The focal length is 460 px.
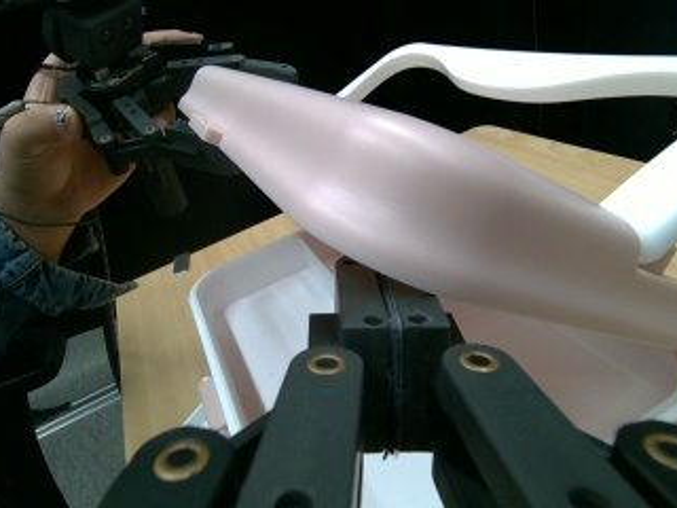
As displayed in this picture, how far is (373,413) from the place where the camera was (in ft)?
0.255

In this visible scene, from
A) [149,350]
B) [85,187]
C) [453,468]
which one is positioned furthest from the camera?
[149,350]

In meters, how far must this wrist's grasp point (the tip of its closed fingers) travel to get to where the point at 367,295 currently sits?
0.026

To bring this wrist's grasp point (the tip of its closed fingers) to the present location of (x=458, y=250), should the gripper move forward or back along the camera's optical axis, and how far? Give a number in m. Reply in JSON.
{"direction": "back", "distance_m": 0.032}

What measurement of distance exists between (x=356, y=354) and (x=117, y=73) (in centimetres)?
27.1

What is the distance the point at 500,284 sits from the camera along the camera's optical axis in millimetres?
84

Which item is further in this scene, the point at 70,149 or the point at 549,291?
the point at 70,149

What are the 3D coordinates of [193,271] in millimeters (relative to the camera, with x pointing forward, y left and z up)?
(572, 181, -22)

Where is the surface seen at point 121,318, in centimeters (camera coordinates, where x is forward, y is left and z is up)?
(52.5, 24.9, -7.4)

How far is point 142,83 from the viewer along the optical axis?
0.277 m

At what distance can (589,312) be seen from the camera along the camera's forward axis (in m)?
0.095

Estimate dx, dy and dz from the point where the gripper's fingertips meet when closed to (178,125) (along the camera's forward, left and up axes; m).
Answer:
(0.123, 0.090, 0.072)

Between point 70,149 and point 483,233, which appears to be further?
point 70,149

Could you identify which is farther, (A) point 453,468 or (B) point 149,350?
(B) point 149,350

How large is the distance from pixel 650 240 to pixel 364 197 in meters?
0.059

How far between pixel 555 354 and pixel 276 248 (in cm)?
17.5

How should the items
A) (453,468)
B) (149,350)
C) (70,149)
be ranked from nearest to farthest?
(453,468) → (70,149) → (149,350)

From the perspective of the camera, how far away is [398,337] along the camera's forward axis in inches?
2.98

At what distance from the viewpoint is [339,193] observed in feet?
0.282

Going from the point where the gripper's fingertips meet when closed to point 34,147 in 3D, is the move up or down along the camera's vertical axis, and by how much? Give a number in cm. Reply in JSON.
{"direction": "up", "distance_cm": 6.9}

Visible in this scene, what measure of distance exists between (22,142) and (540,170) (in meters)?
0.528

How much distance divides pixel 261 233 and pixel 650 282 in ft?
1.790

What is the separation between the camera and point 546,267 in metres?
0.086

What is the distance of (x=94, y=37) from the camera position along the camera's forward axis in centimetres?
25.0

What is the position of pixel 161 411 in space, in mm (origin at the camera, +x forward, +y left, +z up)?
(384, 148, -133)

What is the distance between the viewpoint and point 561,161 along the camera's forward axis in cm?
57.1

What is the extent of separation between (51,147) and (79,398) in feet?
4.813
